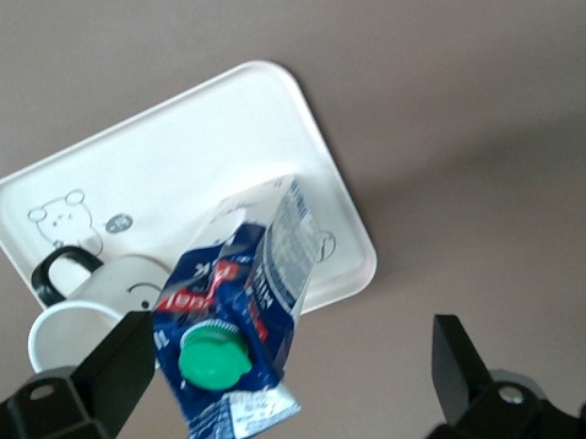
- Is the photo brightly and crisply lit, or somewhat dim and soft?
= Somewhat dim and soft
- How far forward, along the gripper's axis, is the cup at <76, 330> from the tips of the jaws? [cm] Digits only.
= 23
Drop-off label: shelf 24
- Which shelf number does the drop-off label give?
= Shelf 24
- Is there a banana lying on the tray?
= No, there isn't.
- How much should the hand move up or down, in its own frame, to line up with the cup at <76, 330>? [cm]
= down by 12
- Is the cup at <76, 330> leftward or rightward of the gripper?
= left
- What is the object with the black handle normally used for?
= It is normally used for holding drinks.
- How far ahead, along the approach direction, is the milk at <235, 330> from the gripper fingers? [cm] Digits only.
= 6
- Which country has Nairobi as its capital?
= Kenya
